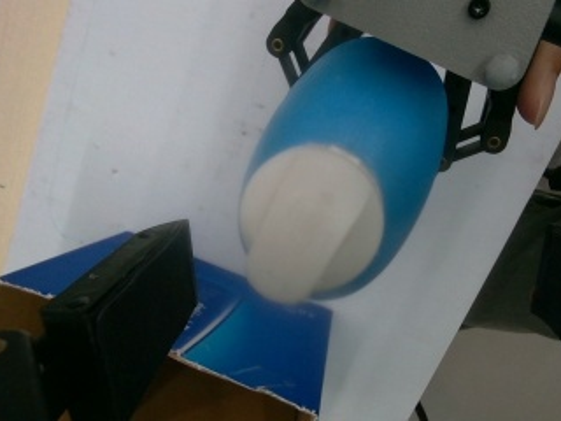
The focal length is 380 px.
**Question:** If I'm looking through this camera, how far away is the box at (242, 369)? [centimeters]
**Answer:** Approximately 27.8 cm.

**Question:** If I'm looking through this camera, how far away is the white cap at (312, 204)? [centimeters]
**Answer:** Approximately 8.3 cm.

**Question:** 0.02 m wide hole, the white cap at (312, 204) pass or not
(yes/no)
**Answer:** No.

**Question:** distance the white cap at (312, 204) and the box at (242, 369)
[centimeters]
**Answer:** Approximately 23.4 cm.

